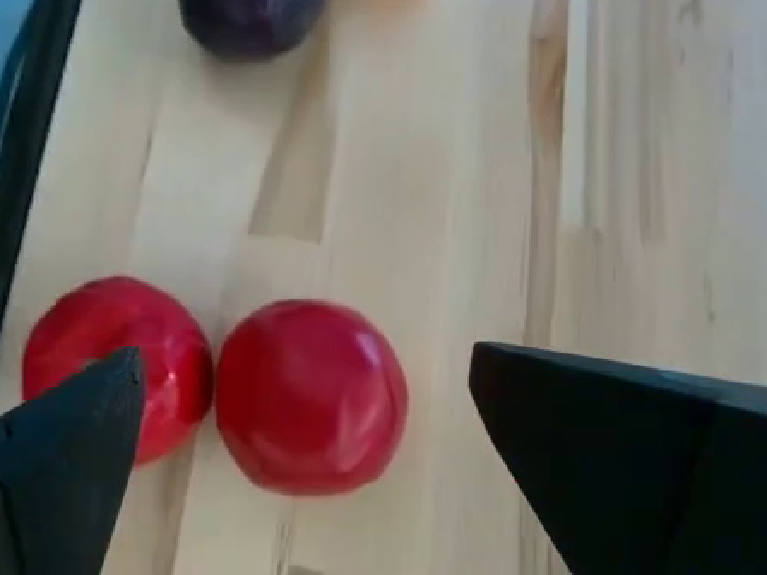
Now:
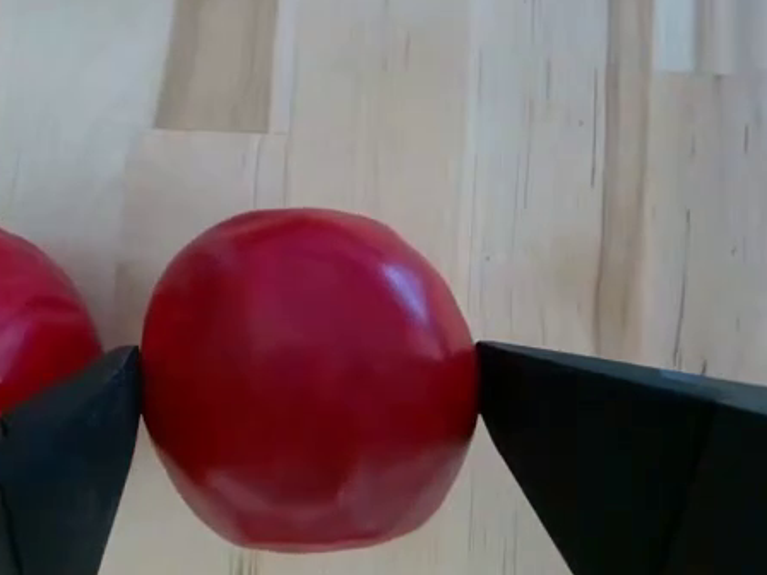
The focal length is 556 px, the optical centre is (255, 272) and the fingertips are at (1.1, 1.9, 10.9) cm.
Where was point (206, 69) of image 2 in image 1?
[284, 199]
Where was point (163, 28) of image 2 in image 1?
[259, 171]
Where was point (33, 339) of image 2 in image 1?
[190, 353]
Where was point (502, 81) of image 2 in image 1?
[467, 224]
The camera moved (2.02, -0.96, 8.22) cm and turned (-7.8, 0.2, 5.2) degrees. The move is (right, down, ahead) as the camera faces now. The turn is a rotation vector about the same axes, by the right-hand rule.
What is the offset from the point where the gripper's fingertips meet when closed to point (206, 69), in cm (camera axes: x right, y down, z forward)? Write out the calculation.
Match in image 1: (284, 199)
Lens distortion: small
Without the rotation = (284, 199) rotated by (7.8, -0.2, -5.2) degrees = (272, 118)
Shift in x = 272 − 206 = 66 px
Pixels from centre = 272 − 255 = 17 px
Depth = (focal length × move right − pixels from centre × move ahead) / shift = (556 × 2.02 − 17 × 8.22) / 66 = (1123.12 − 139.74) / 66 = 983.38 / 66 = 14.9 cm
Right of the camera = (x − centre x) × depth / focal length = (206 − 255) × 14.9 / 556 = -1.3 cm
Down from the camera = (y − centre y) × depth / focal length = (69 − 272) × 14.9 / 556 = -5.4 cm
From the fingertips = (right, down, depth) − fingertips = (-1.3, -5.4, 14.9) − (1.1, 1.9, 10.9) = (-2.4, -7.3, 4.0) cm
Between the fingers? no
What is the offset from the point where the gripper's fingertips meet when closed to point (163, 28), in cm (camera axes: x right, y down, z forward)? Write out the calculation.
Match in image 1: (259, 171)
Lens distortion: small
Without the rotation = (259, 171) rotated by (7.8, -0.2, -5.2) degrees = (244, 91)
Shift in x = 244 − 163 = 81 px
Pixels from centre = 244 − 255 = -11 px
Depth = (focal length × move right − pixels from centre × move ahead) / shift = (556 × 2.02 − (-11) × 8.22) / 81 = (1123.12 − (-90.42)) / 81 = 1213.54 / 81 = 15.0 cm
Right of the camera = (x − centre x) × depth / focal length = (163 − 255) × 15.0 / 556 = -2.5 cm
Down from the camera = (y − centre y) × depth / focal length = (28 − 272) × 15.0 / 556 = -6.6 cm
From the fingertips = (right, down, depth) − fingertips = (-2.5, -6.6, 15.0) − (1.1, 1.9, 10.9) = (-3.6, -8.5, 4.1) cm
Between the fingers? no
